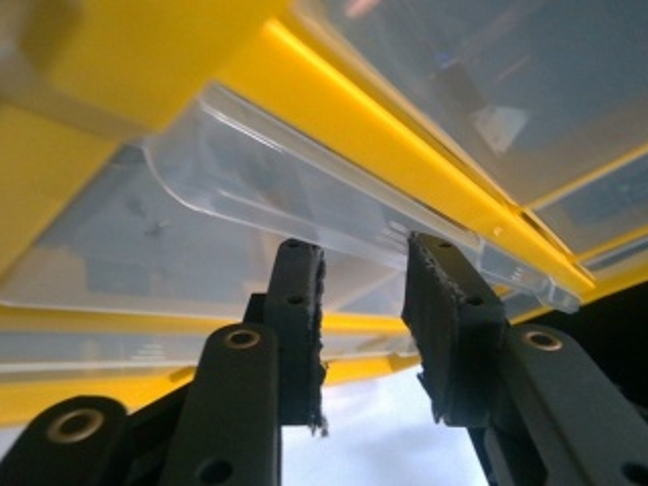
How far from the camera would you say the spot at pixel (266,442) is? Approximately 5.1 centimeters.
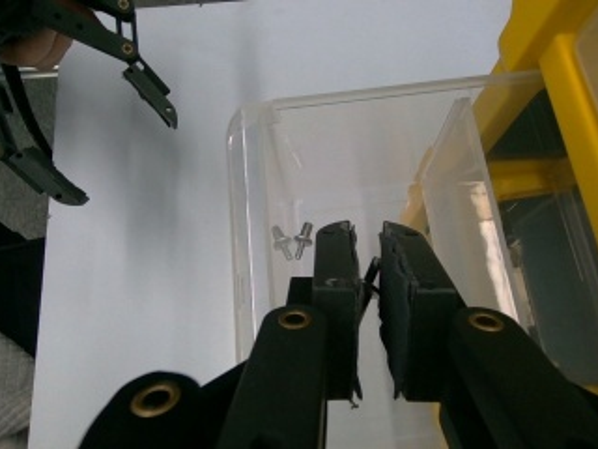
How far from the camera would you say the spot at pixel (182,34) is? Approximately 39.3 centimeters.
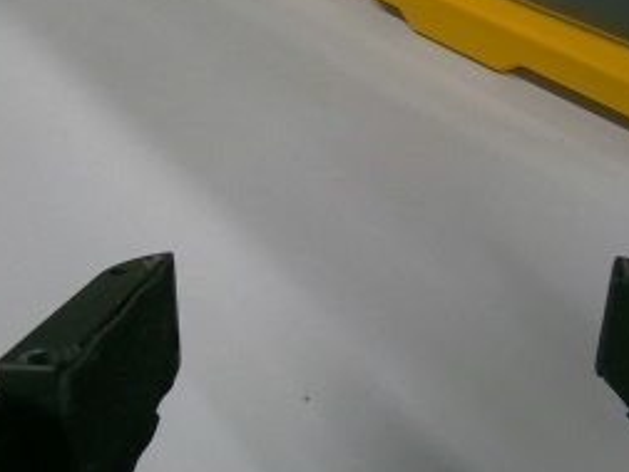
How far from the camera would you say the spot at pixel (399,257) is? Approximately 18.6 centimeters.
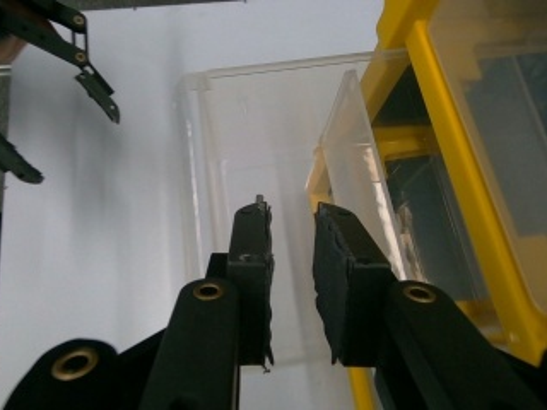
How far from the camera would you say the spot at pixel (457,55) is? Approximately 14.3 centimeters.
